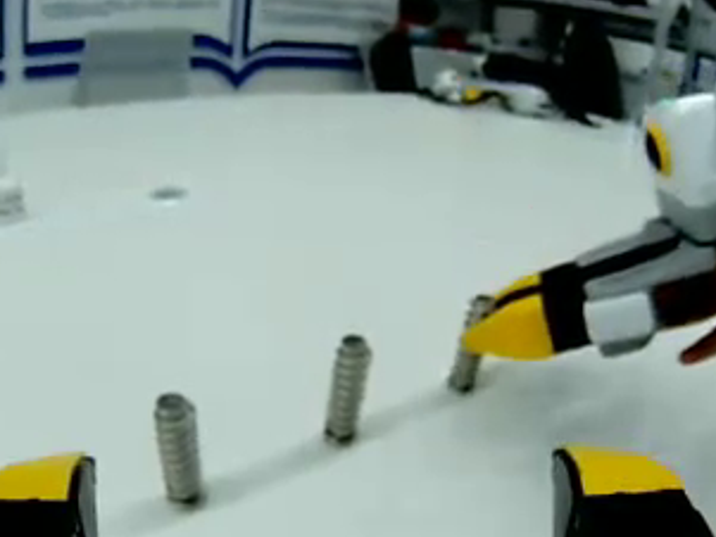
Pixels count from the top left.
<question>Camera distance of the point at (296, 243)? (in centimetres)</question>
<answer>Its depth is about 42.8 centimetres.</answer>
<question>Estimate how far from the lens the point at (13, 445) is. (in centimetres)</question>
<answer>That's 18.9 centimetres.</answer>
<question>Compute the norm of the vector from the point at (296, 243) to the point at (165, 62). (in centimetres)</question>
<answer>Looks like 145.9 centimetres.</answer>
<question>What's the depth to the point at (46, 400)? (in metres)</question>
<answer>0.222 metres from the camera.</answer>
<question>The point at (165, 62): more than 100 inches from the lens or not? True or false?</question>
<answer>false</answer>
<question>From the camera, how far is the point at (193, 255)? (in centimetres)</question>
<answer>Approximately 38.6 centimetres.</answer>
